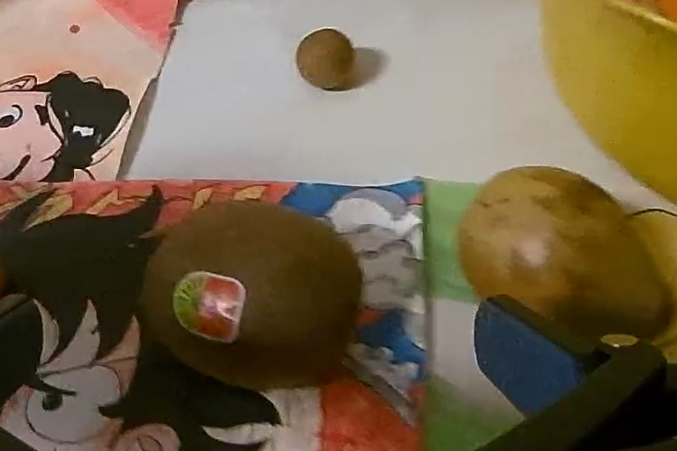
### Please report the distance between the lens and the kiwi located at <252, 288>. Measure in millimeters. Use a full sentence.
Measured from the camera, the kiwi located at <252, 288> is 180 millimeters away.

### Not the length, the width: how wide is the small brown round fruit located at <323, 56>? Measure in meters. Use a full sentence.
To grasp the small brown round fruit located at <323, 56>, the gripper must open about 0.027 meters.

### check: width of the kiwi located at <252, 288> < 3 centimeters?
no

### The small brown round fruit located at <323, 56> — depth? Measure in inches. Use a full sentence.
In this image, the depth of the small brown round fruit located at <323, 56> is roughly 12.0 inches.

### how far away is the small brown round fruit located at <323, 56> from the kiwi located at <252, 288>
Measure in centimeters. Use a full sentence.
A straight line from the kiwi located at <252, 288> to the small brown round fruit located at <323, 56> would be 15.0 centimeters long.

